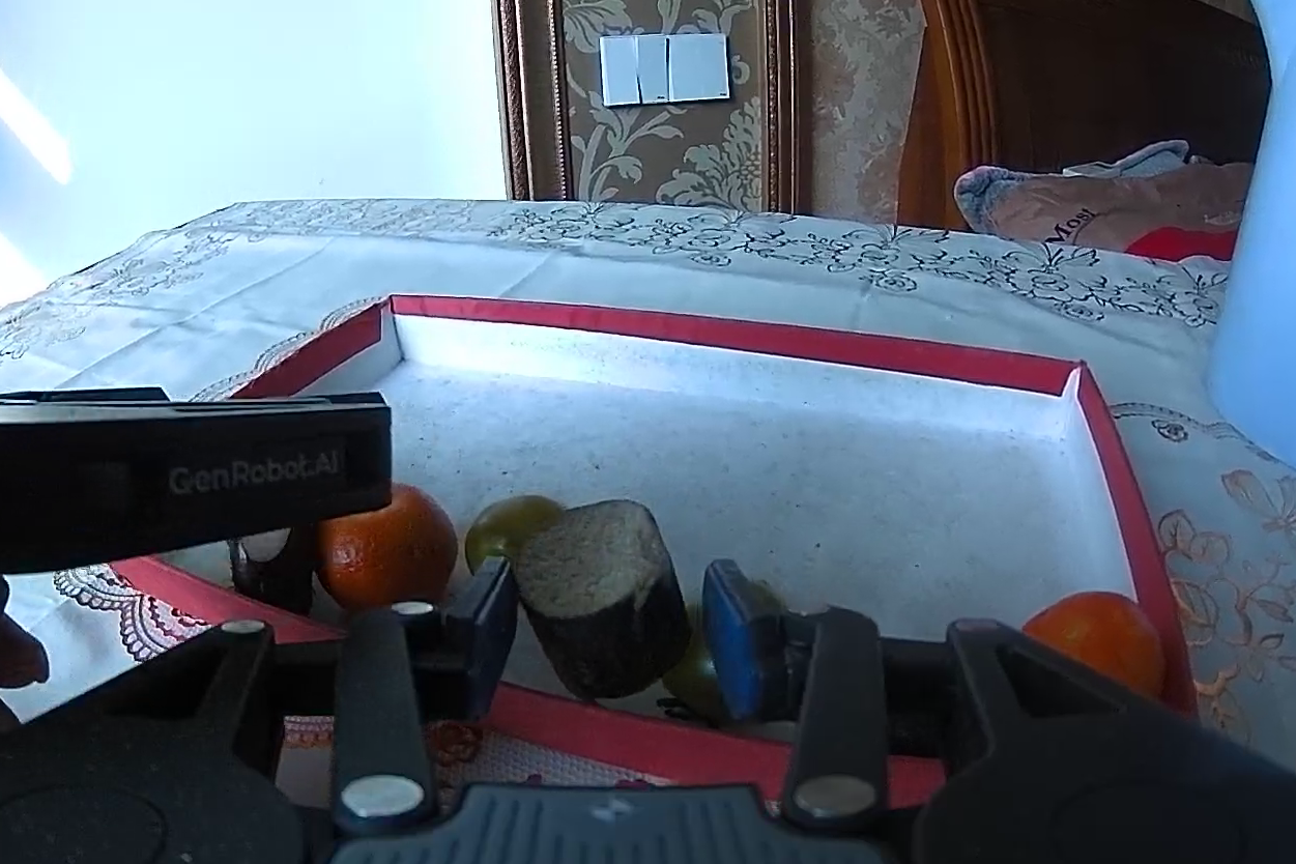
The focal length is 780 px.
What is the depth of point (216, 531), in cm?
10.4
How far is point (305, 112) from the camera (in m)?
0.86
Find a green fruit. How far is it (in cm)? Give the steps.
Position in the image: (508, 514)
Endpoints: (467, 563), (540, 496)
Apparent size = √((540 − 467)² + (563 − 496)²) = 99 px
True size ≈ 2.9 cm
Depth = focal length × true size ÷ apparent size = 780 × 2.9 ÷ 99 = 22.8 cm
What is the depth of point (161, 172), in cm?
83.4
